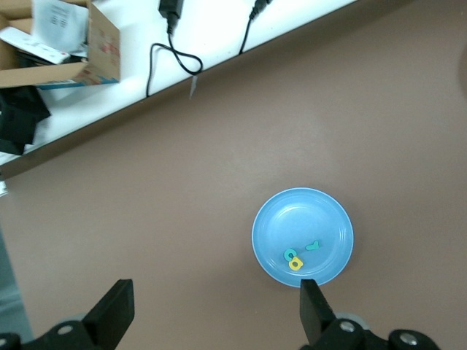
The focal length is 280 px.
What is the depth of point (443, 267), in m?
0.537
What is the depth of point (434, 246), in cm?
54.1
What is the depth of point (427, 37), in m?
0.559
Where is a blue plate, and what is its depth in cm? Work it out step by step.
Location: (302, 216)
Endpoints: (252, 237), (352, 237)
Span in the image = 352 - 252 = 100 px
Physical span ≈ 19.5 cm
Depth = focal length · physical span / span in the image = 280 · 19.5 / 100 = 54.6 cm
